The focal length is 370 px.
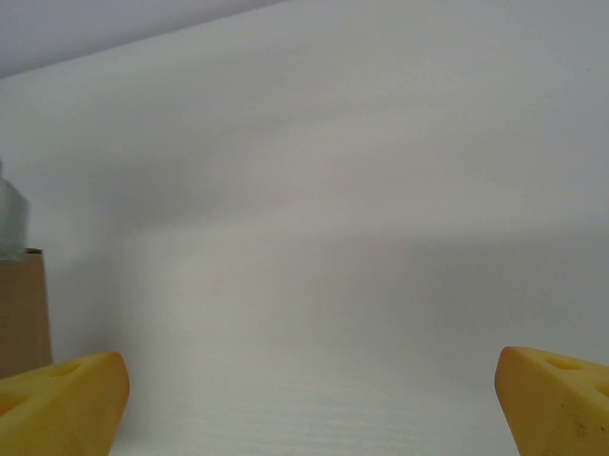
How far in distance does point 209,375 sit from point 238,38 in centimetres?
42.7

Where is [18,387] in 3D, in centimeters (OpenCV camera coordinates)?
(-5.7, 3.2, 7.3)

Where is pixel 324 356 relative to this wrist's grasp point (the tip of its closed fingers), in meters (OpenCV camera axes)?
(0.011, 0.052, 0.156)

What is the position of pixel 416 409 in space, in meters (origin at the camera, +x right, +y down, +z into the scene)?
(0.065, 0.108, 0.218)

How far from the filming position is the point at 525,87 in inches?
12.26

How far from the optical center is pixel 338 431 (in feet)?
0.74

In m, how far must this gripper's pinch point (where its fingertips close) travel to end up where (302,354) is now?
0.17

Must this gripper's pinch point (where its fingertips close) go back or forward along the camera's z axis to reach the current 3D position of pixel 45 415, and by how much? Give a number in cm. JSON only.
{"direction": "back", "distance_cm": 2.7}

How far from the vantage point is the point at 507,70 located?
0.33 metres

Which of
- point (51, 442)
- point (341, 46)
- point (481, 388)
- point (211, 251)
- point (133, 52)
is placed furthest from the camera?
point (133, 52)

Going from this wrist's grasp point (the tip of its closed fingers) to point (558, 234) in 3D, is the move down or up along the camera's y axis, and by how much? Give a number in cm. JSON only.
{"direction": "up", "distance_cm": 3.1}

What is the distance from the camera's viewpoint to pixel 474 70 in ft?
1.11

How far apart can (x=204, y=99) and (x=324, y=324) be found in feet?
1.05

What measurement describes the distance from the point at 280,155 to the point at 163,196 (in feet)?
0.42

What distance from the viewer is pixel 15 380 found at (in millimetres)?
76

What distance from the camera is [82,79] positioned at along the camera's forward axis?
575mm

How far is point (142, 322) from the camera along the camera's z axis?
1.012 feet

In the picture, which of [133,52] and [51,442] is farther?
[133,52]

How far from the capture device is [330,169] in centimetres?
33.1

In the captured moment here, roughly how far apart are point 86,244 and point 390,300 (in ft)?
1.02

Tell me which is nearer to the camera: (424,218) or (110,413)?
(110,413)

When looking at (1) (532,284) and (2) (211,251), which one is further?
(2) (211,251)

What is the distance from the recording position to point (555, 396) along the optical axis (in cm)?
7.3

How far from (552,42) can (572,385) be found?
0.36m

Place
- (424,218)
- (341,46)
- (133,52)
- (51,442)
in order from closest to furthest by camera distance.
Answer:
(51,442) → (424,218) → (341,46) → (133,52)

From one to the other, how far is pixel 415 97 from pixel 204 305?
264 mm

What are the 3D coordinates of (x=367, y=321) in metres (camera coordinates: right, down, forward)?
(0.042, 0.064, 0.253)
